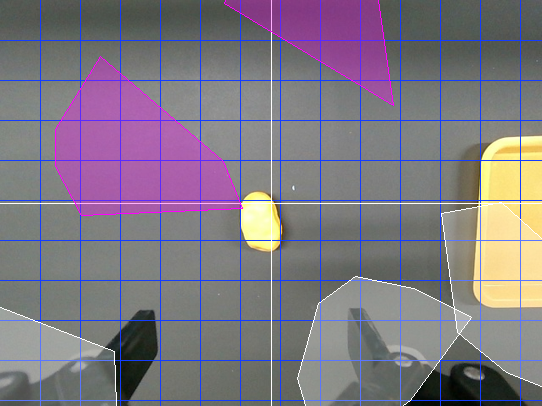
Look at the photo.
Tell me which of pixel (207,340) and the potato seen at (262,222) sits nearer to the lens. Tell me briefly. The potato seen at (262,222).
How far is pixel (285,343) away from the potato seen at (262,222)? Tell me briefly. 233mm
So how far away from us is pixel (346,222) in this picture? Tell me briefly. 528mm from the camera.
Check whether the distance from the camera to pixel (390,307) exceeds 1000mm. nope
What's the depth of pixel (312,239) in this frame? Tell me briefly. Maybe 535mm.
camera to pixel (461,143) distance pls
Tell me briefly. Roughly 501mm.
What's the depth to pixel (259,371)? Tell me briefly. Approximately 574mm.
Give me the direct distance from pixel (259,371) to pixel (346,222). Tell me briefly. It comes to 305mm.
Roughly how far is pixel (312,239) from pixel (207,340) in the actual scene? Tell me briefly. Estimated: 255mm.
